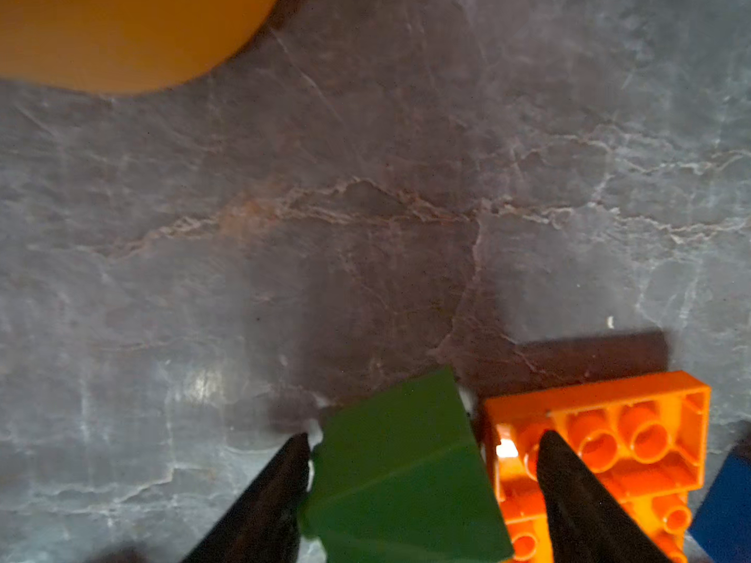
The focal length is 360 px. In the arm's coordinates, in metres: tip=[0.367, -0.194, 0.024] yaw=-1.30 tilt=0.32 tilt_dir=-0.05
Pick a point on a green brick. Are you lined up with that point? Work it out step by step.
Green brick: at (401, 505)
Going straight down, the gripper lands at: (421, 455)
Gap right in the image ≈ -0.006 m
Gap up in the image ≈ 0.002 m
Image right, in the arm's axes = (cos(yaw), sin(yaw)) = (cos(-1.30), sin(-1.30)) = (0.267, -0.964)
Image up, in the arm's axes = (-sin(yaw), cos(yaw)) = (0.964, 0.267)
Move = gap right × image right + gap up × image up = -0.006 × (0.267, -0.964) + 0.002 × (0.964, 0.267) = (0.000, 0.006) m
Goal = tip + move = (0.367, -0.194) + (0.000, 0.006) = (0.367, -0.188) m
Length of the move = √(0.000² + 0.006²) = 0.006 m
Lined up (within 0.02 m)? 0.006 < 0.02, so yes
